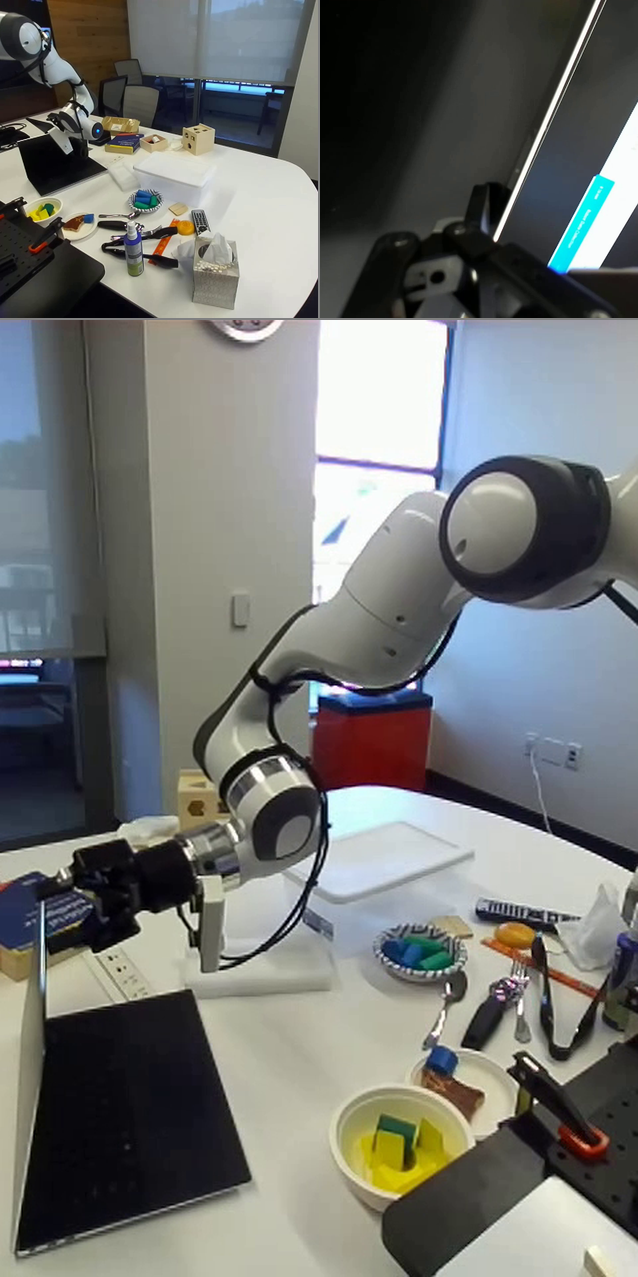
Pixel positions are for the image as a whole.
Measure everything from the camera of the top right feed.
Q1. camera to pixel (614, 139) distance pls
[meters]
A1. About 1.211 meters.

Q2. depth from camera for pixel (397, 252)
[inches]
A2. Estimated at 4.1 inches.

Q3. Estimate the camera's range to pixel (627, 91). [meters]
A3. Roughly 1.155 meters.

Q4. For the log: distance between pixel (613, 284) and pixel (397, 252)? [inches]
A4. Roughly 2.6 inches.

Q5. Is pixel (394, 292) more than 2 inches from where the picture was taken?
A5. Yes.

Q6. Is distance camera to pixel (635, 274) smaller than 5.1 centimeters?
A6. No.

